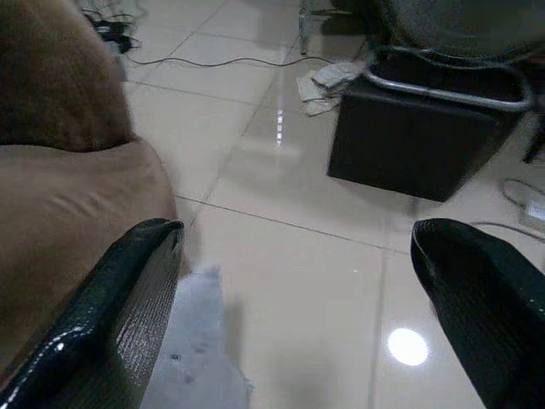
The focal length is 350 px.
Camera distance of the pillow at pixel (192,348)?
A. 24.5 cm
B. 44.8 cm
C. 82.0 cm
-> B
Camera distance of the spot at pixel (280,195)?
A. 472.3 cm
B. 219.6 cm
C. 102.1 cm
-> C
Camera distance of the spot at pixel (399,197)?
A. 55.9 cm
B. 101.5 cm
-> B
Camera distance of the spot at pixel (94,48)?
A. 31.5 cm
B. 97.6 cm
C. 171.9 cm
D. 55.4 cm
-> D
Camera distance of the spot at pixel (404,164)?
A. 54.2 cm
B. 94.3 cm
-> B
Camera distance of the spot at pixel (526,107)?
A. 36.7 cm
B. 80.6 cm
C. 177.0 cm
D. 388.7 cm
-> B
